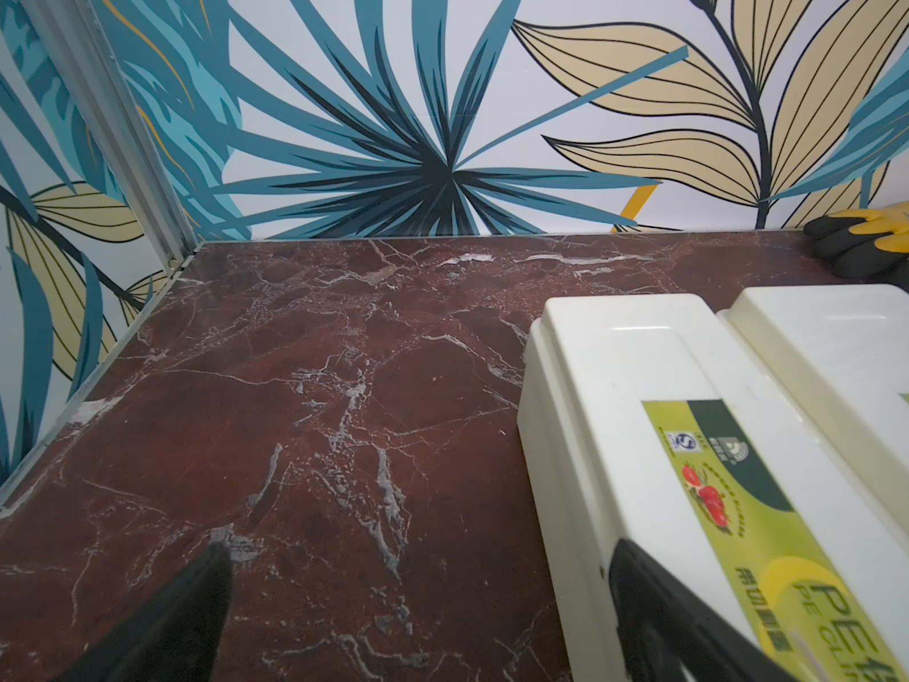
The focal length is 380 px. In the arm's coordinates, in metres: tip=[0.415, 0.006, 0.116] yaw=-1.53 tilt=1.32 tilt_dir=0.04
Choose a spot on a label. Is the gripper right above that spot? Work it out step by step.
Label: at (814, 631)
Spot straight below the gripper: (418, 661)
Error right in the image ≈ 0.097 m
Error up in the image ≈ -0.012 m, after correcting for the viewing angle (in raw pixels, the point is above the landing spot)
Image right, in the arm's axes = (cos(yaw), sin(yaw)) = (cos(-1.53), sin(-1.53)) = (0.041, -0.999)
Image up, in the arm's axes = (-sin(yaw), cos(yaw)) = (0.999, 0.041)
Move = error right × image right + error up × image up = 0.097 × (0.041, -0.999) + (-0.012) × (0.999, 0.041) = (-0.008, -0.097) m
Goal = tip + move = (0.415, 0.006) + (-0.008, -0.097) = (0.407, -0.091) m
Distance to move = √((-0.008)² + (-0.097)²) = 0.097 m
Lined up (within 0.02 m)? 0.097 ≥ 0.02, so no
